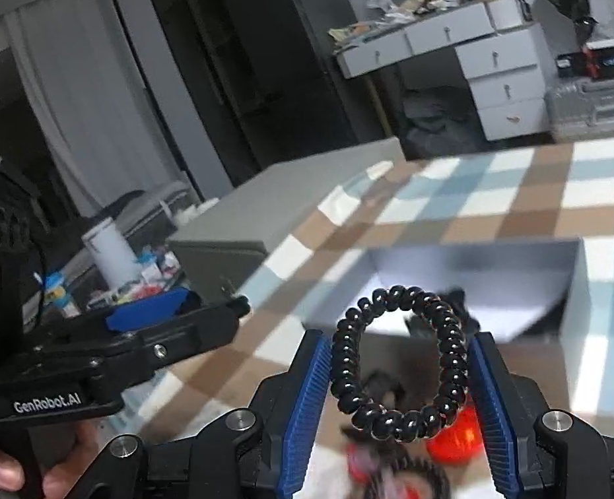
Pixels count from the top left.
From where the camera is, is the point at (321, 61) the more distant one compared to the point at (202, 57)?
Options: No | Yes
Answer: No
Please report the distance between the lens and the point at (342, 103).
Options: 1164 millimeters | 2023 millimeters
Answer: 2023 millimeters
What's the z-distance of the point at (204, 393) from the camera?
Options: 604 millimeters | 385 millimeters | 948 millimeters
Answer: 385 millimeters
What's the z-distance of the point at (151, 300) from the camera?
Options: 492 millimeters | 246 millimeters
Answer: 246 millimeters
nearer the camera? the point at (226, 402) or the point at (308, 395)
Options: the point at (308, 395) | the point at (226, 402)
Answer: the point at (308, 395)
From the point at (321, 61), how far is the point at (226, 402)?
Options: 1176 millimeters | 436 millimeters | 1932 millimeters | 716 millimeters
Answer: 1932 millimeters
